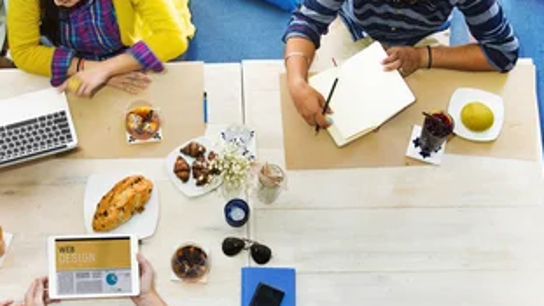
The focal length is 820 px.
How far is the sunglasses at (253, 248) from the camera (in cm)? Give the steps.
Endpoints: (221, 243), (272, 256)
Physical size ≈ 13.0 cm
Size in pixels = sqrt((272 - 221)^2 + (256 - 243)^2) = 53 px
Depth = focal length * physical size / size in pixels = 820 * 13.0 / 53 = 201.1 cm
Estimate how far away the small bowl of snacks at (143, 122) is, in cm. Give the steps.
Endpoints: (143, 102), (143, 143)
Physical size ≈ 11.0 cm
Size in pixels = 143 - 102 = 41 px
Depth = focal length * physical size / size in pixels = 820 * 11.0 / 41 = 220.0 cm
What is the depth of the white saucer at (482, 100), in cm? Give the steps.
Endpoints: (447, 112), (504, 112)
Physical size ≈ 15.1 cm
Size in pixels = 504 - 447 = 57 px
Depth = focal length * physical size / size in pixels = 820 * 15.1 / 57 = 217.2 cm
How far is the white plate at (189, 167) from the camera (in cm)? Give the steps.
Endpoints: (193, 139), (193, 197)
Physical size ≈ 15.3 cm
Size in pixels = 197 - 139 = 58 px
Depth = focal length * physical size / size in pixels = 820 * 15.3 / 58 = 216.3 cm
